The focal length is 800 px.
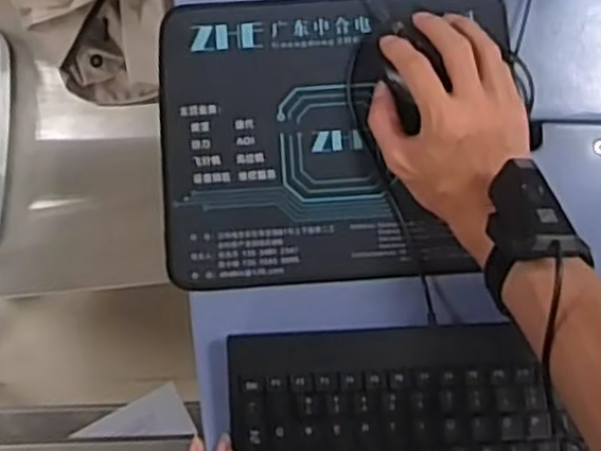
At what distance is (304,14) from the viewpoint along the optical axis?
580 millimetres

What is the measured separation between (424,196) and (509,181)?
73mm

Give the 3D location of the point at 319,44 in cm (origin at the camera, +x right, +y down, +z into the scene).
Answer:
(1.4, -13.3, 58.0)

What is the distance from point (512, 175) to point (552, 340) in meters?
0.103

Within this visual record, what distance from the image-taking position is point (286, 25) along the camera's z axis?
0.579 metres

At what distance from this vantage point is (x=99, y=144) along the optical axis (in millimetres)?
877

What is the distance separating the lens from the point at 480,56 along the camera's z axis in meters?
0.527

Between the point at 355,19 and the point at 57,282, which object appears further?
the point at 57,282

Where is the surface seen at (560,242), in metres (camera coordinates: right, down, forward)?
(0.146, 0.009, 0.456)

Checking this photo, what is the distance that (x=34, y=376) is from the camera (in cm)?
148.3

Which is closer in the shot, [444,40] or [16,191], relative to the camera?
[444,40]

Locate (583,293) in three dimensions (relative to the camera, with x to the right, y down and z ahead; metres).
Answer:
(0.162, 0.038, 0.466)

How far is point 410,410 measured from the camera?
1.793 ft

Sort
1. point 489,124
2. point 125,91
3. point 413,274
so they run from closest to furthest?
point 489,124 < point 413,274 < point 125,91

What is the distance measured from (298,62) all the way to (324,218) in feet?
0.379

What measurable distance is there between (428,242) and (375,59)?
0.135 metres

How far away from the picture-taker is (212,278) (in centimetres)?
57.2

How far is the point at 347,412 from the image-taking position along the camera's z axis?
54.7 centimetres

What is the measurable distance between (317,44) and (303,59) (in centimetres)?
1.5

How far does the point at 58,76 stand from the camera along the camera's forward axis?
0.848 metres

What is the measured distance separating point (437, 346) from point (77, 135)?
0.494 metres

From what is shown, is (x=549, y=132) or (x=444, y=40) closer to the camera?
(x=444, y=40)

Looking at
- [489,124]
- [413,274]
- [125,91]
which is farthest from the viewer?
[125,91]
